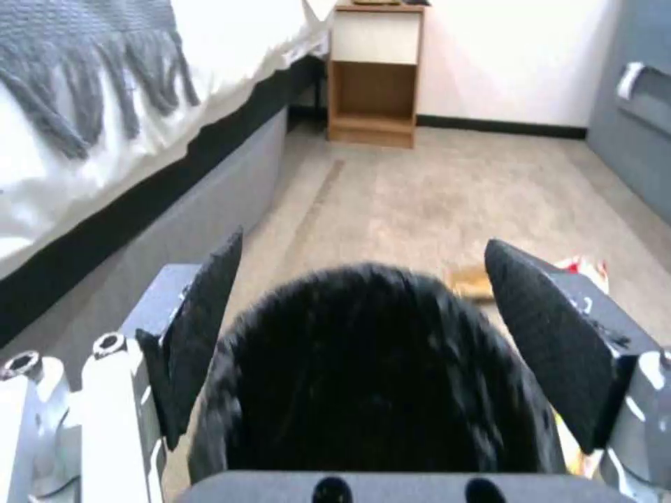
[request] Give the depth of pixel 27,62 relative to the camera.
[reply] 0.321 m.
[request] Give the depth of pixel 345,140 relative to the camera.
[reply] 1.606 m.
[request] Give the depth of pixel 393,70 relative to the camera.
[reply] 1.640 m.
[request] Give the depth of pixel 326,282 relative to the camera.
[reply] 0.351 m.
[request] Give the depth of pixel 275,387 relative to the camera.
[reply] 0.339 m.
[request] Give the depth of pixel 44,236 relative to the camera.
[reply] 0.376 m.
